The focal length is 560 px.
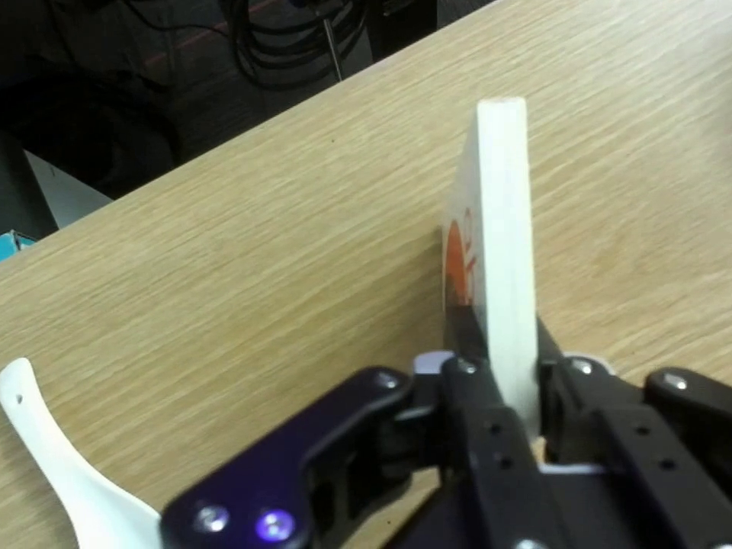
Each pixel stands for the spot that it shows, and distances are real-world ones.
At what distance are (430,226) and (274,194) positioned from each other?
0.240 feet

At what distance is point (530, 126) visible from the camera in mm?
251

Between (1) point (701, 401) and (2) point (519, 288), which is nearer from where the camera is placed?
(1) point (701, 401)

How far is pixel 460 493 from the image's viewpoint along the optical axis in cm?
8.9

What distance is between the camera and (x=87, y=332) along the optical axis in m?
0.255

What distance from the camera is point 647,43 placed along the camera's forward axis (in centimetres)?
25.2

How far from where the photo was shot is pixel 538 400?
13.8cm

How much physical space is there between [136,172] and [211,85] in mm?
418

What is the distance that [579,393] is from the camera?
116 mm

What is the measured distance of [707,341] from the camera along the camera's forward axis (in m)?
0.225

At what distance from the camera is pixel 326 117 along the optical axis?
0.264 meters

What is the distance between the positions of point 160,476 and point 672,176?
25.4cm

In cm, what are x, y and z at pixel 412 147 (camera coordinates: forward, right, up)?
(25.6, 2.2, 5.8)

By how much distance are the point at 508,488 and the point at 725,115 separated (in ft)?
0.775

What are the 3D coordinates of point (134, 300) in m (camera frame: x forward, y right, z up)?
(0.255, -0.103, -0.011)

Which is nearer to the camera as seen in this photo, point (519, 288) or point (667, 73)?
point (519, 288)
